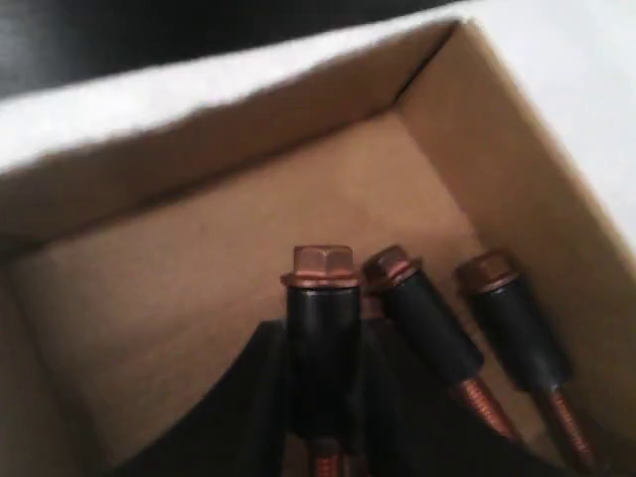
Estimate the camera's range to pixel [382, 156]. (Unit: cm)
19.4 cm

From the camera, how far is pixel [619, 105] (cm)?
23.6 cm

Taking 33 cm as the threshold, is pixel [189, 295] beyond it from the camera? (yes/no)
no

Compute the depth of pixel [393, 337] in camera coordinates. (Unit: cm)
10.4 cm

